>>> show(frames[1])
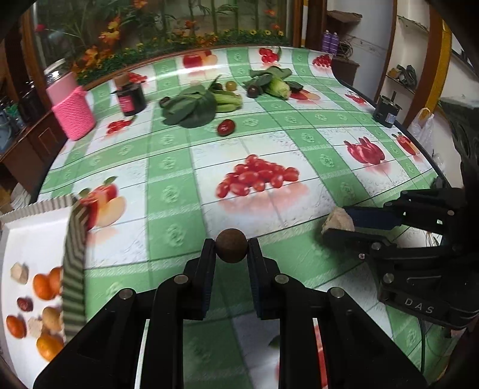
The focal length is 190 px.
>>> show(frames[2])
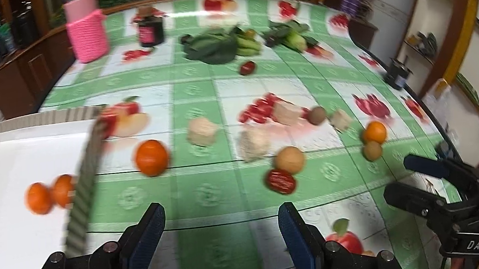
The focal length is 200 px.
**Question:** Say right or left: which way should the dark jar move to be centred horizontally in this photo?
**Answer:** right

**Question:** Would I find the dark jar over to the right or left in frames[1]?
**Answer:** left

